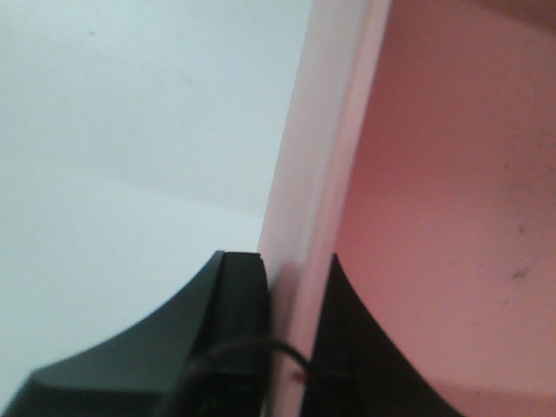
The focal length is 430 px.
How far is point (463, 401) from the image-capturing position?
195 mm

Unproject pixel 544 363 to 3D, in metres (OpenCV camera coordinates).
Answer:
(0.129, 0.082, 0.201)

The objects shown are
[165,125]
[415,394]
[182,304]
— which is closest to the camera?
[415,394]

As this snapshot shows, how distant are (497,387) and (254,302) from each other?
0.534 ft

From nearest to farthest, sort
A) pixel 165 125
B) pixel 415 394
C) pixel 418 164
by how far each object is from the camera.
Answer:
pixel 415 394, pixel 418 164, pixel 165 125

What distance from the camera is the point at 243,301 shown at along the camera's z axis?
0.317 ft

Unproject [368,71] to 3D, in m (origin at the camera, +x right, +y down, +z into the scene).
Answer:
(0.021, -0.025, 0.091)

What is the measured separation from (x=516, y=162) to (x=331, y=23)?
118mm

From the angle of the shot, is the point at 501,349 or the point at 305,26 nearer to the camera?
the point at 501,349

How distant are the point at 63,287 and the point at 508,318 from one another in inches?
10.44

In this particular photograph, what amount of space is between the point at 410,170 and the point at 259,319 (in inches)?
5.13

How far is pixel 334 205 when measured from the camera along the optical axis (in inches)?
3.72

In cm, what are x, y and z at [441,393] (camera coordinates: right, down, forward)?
(7.8, 9.2, 19.5)

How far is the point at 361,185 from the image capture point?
0.654ft

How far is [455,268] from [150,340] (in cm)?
16.5

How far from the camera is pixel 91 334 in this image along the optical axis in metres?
0.28

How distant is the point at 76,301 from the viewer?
28.8cm

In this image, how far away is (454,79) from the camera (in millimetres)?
196

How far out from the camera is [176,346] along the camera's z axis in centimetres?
7.1

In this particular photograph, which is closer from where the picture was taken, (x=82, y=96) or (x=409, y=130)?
(x=409, y=130)

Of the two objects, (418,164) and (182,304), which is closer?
(182,304)

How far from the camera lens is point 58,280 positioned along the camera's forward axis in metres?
0.29

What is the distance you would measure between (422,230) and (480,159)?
4.3cm
